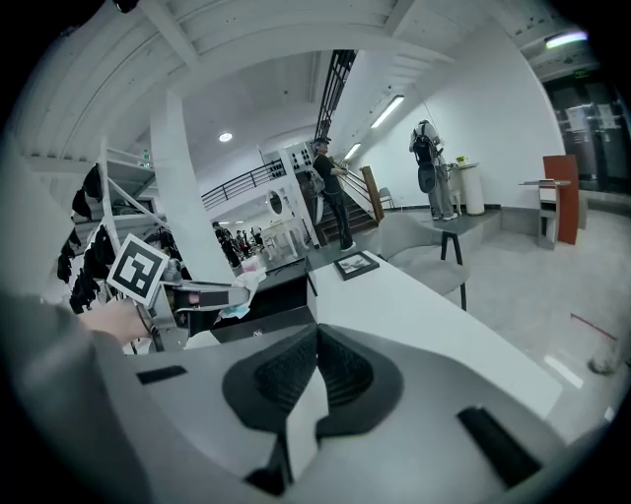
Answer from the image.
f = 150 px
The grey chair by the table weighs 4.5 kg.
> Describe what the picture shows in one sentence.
A fisheye view over a gripper shows a white table with an open dark box and a hand near a black-and-white square marker, in a bright shop-like room with hanging clothes, a grey chair, mannequin-like figures and a staircase.
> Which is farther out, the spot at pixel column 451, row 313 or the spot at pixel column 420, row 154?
the spot at pixel column 420, row 154
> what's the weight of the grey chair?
4.5 kg
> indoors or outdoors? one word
Indoors
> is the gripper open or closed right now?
Looks closed, or nearly so
